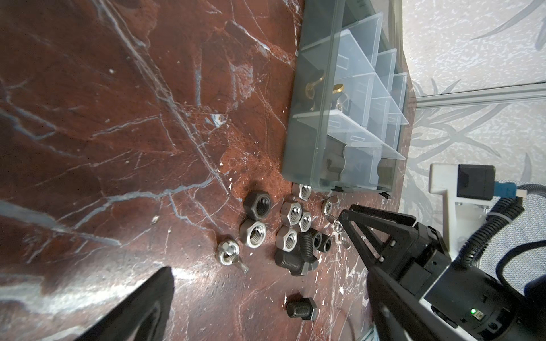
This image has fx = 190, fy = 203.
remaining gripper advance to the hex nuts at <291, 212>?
5 in
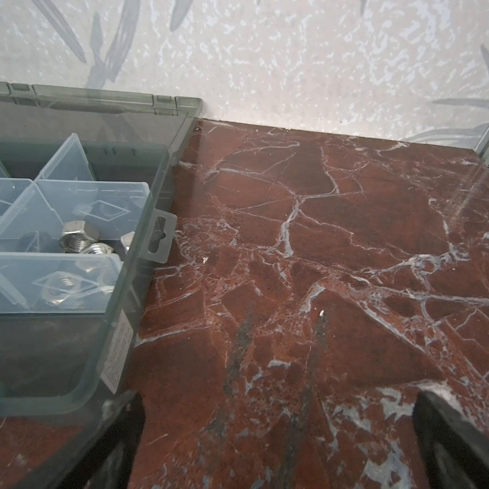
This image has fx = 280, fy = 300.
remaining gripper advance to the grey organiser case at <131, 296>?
3 in
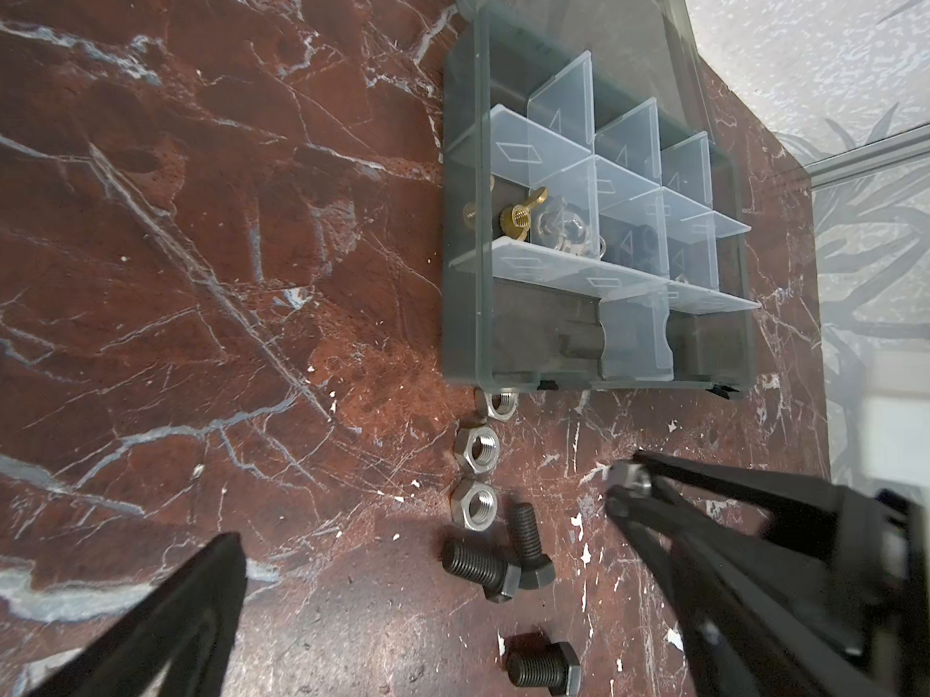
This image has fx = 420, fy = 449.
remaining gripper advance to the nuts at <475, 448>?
5 in
